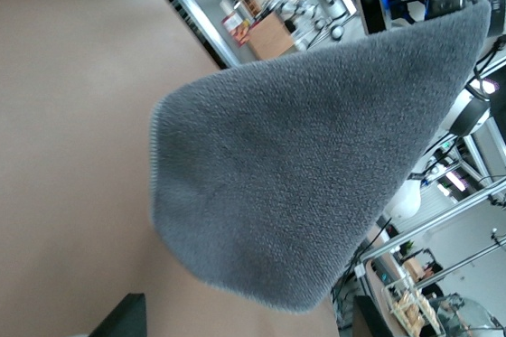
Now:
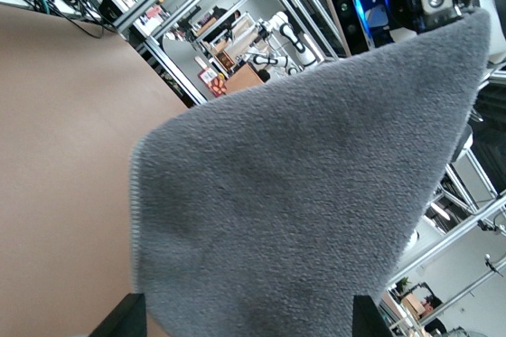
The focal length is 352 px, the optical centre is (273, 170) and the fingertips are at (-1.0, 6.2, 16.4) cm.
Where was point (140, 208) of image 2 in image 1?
[157, 158]
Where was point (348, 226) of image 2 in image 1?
[329, 190]
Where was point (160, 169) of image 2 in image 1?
[174, 128]
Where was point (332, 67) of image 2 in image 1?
[329, 49]
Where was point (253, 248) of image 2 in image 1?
[249, 199]
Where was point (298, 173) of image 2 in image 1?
[292, 140]
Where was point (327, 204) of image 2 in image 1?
[314, 170]
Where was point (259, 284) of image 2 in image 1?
[251, 229]
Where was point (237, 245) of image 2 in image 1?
[236, 195]
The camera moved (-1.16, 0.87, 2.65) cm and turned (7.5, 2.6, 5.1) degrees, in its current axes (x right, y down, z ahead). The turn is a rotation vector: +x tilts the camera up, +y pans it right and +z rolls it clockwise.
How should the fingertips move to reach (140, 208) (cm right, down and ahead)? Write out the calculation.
Same point in image 1: (157, 158)
Lens distortion: small
Without the rotation = (157, 158) rotated by (-7.5, -2.6, -5.1) degrees = (140, 216)
Disparity in y = 216 − 208 = 8 px, too small to triangulate
Depth ≈ 18.0 cm
Right of the camera = (x − centre x) × depth / focal length = (140 − 273) × 18.0 / 352 = -6.8 cm
Down from the camera = (y − centre y) × depth / focal length = (208 − 170) × 18.0 / 352 = 1.9 cm
From the fingertips = (right, down, depth) − fingertips = (-6.8, 1.9, 18.0) − (-1.0, 6.2, 16.4) = (-5.8, -4.3, 1.6) cm
Would closing now pinch that exact spot? no
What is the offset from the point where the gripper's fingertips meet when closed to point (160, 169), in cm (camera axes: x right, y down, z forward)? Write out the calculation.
Same point in image 1: (174, 128)
Lens distortion: small
Without the rotation = (174, 128) rotated by (-7.5, -2.6, -5.1) degrees = (156, 184)
Disparity in y = 184 − 169 = 15 px
Pixels from centre = 184 − 170 = 14 px
Depth = (focal length × move down − pixels from centre × move ahead) / disparity = (352 × 0.87 − 14 × 2.65) / 15 = (306.24 − 37.1) / 15 = 269.14 / 15 = 17.9 cm
Right of the camera = (x − centre x) × depth / focal length = (160 − 273) × 17.9 / 352 = -5.7 cm
Down from the camera = (y − centre y) × depth / focal length = (169 − 170) × 17.9 / 352 = -0.1 cm
From the fingertips = (right, down, depth) − fingertips = (-5.7, -0.1, 17.9) − (-1.0, 6.2, 16.4) = (-4.7, -6.3, 1.5) cm
Would closing now pinch that exact spot? no
